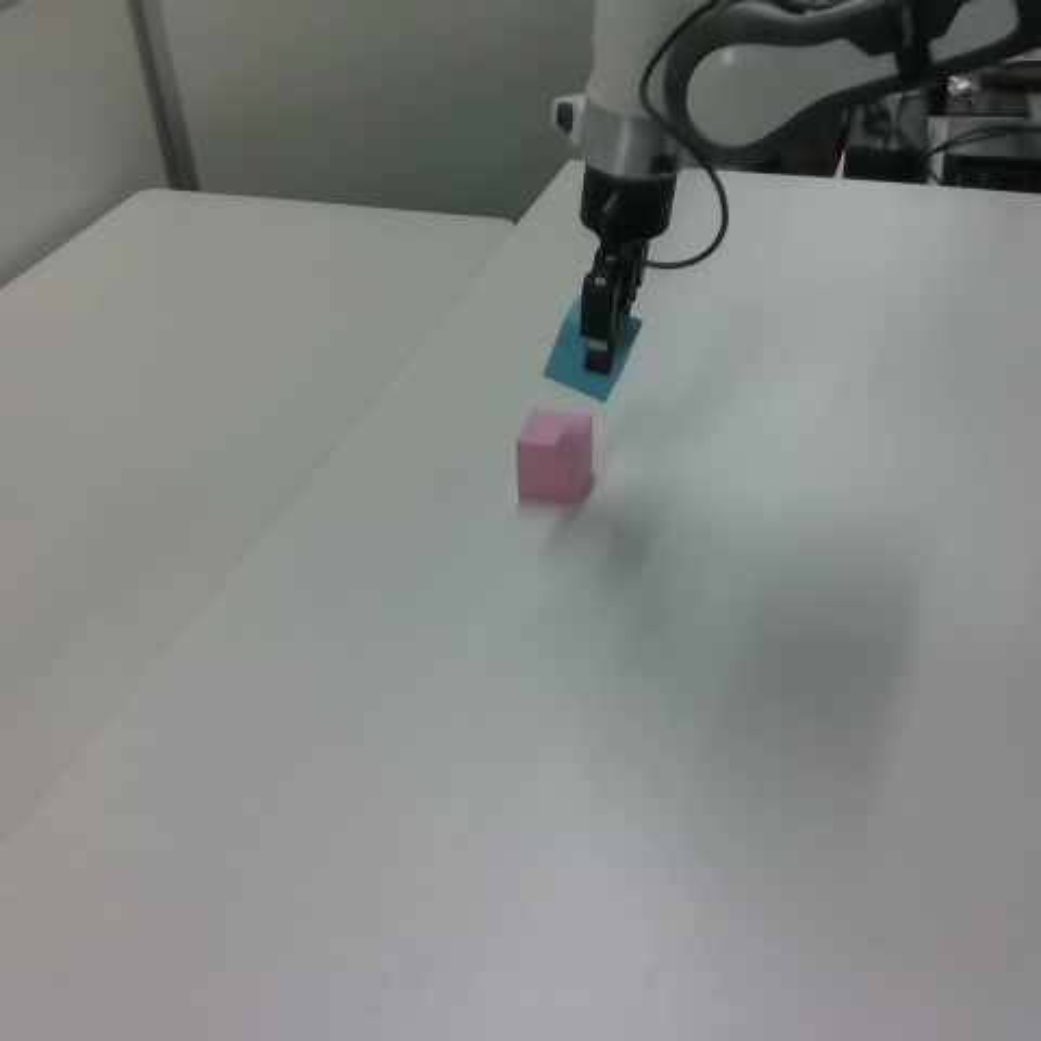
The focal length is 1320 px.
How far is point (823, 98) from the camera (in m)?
0.872
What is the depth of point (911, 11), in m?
0.835
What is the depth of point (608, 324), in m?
1.083
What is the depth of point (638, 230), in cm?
106.0
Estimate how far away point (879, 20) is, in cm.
84.1
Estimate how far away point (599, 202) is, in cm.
105.6
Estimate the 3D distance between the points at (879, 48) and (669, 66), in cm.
14.0
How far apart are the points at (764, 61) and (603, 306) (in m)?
0.257
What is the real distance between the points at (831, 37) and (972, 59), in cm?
9.0
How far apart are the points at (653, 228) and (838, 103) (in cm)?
21.9
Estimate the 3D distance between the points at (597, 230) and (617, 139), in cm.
8.2
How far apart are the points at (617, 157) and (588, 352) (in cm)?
18.0
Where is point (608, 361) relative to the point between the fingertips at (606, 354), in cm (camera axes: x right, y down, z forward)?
-0.1, 1.0, -3.5
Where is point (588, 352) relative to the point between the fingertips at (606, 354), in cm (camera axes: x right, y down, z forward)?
-1.8, 0.2, -3.3
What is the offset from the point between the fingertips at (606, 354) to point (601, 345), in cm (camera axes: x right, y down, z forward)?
-0.8, -0.1, -4.9
